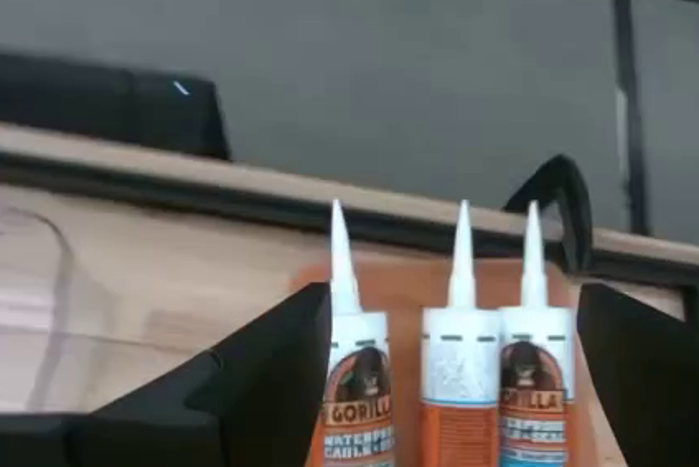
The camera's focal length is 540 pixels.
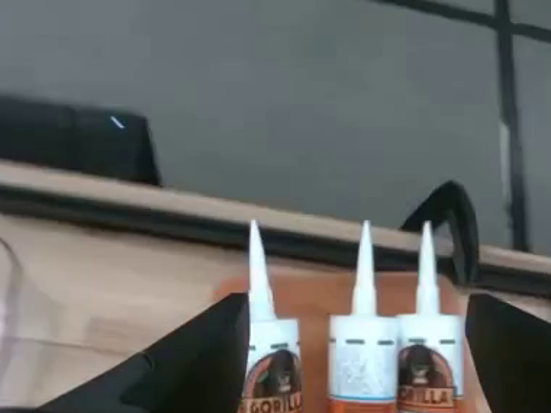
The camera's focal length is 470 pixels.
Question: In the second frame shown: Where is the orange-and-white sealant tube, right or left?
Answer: right

